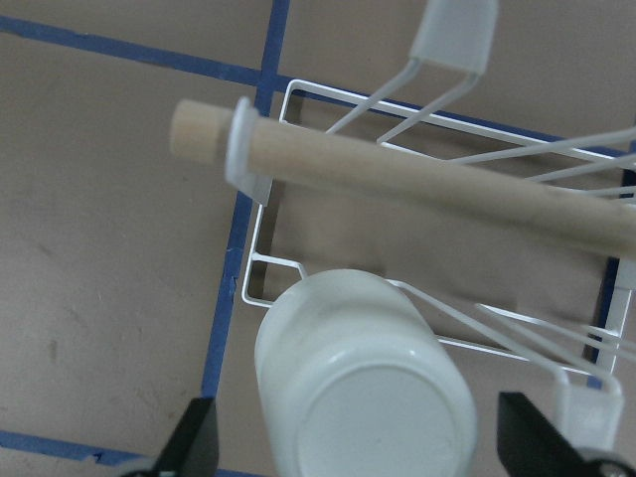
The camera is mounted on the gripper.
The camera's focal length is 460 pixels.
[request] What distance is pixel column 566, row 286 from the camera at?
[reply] roughly 28.4 centimeters
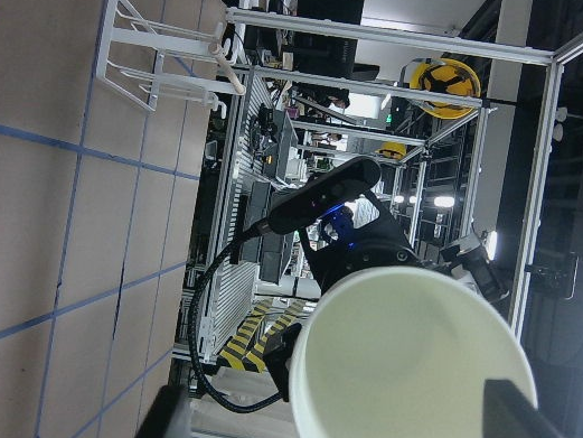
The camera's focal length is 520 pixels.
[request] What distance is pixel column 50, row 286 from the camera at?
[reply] roughly 74.3 centimeters
